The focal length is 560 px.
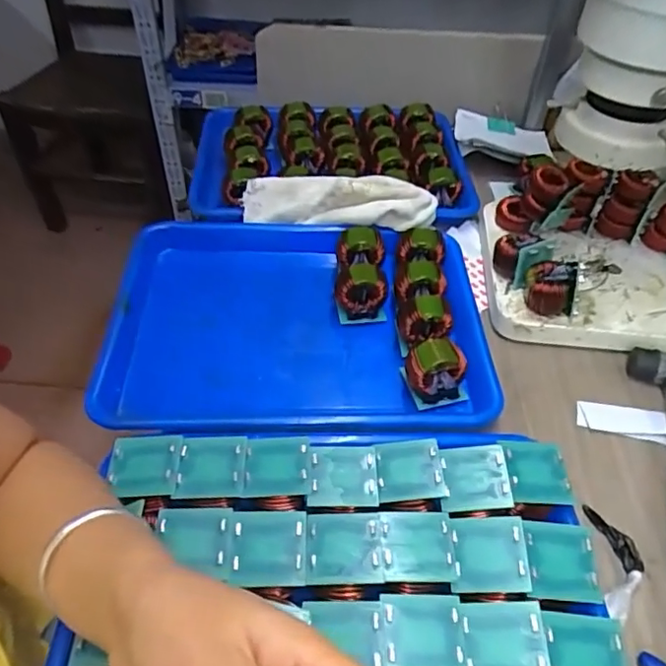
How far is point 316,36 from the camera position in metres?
0.756

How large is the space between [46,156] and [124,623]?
6.180 feet

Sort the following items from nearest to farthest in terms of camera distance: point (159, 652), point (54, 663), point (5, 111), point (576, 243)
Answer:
point (159, 652) → point (54, 663) → point (576, 243) → point (5, 111)

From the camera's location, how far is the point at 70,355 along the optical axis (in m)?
2.307

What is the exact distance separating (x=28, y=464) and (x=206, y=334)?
0.214m

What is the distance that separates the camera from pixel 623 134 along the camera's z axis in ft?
1.449

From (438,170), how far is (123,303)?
378 millimetres

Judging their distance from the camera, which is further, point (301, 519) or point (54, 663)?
point (301, 519)

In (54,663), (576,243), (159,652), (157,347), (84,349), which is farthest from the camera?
(84,349)

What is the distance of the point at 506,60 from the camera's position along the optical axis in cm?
75.3

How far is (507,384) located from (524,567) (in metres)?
0.196

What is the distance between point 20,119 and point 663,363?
1876 millimetres

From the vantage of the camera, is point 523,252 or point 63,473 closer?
point 63,473

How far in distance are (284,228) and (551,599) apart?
1.400ft

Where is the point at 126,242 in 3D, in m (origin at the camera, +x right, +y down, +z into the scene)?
(-0.736, -0.321, 2.004)

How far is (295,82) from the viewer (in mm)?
849

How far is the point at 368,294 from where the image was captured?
21.01 inches

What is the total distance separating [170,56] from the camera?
162.1 cm

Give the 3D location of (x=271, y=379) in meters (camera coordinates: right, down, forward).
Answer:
(-0.055, 0.042, 0.506)

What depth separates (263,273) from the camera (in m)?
0.596

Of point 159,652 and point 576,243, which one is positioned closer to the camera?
point 159,652

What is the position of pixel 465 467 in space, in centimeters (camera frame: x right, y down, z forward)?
(9.2, 9.4, 39.2)

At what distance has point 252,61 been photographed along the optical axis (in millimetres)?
1533
